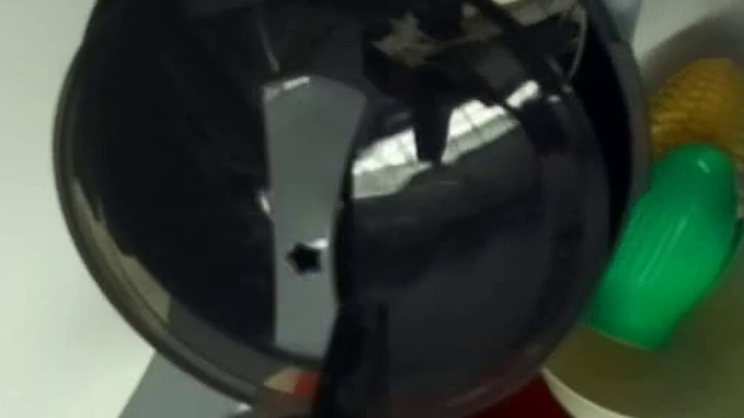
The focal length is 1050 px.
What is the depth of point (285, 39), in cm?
18.1
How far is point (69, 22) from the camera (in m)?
0.29
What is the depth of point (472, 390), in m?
0.21
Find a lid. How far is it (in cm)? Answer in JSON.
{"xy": [327, 141], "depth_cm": 18.7}
